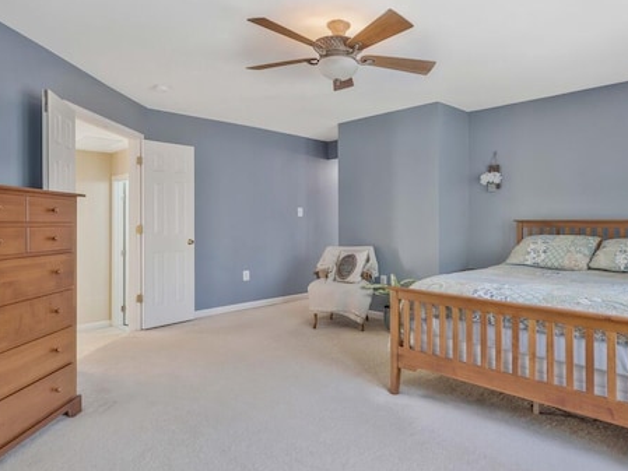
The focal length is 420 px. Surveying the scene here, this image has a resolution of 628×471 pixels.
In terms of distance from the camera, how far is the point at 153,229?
15.5ft

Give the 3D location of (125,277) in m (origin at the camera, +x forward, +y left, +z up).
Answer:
(5.16, 2.16, -0.48)

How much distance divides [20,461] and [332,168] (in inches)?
206

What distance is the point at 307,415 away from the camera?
2.52 meters

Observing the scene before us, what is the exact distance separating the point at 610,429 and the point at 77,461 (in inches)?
107

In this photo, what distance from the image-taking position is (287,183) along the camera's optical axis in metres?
6.04

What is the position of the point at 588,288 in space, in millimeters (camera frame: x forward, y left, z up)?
(2377, -1632, -316)

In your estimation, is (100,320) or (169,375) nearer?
(169,375)

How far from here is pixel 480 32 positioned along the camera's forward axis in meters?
2.67

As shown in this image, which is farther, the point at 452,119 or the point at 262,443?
the point at 452,119

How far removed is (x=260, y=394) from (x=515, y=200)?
10.7ft

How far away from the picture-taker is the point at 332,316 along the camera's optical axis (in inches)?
192

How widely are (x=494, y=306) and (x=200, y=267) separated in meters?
3.75

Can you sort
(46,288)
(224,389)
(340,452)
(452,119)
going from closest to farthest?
(340,452) < (46,288) < (224,389) < (452,119)

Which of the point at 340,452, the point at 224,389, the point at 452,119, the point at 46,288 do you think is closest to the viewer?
the point at 340,452

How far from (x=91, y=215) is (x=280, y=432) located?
3.99 m

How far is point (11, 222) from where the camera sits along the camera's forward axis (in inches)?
87.3

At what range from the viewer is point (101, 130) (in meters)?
4.45

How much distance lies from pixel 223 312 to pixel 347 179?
2.26m

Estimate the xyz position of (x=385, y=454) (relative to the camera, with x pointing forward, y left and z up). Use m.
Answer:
(2.06, -0.35, -1.07)

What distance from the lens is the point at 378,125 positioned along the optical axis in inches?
193

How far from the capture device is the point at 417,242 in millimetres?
4562

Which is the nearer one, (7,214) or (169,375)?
(7,214)
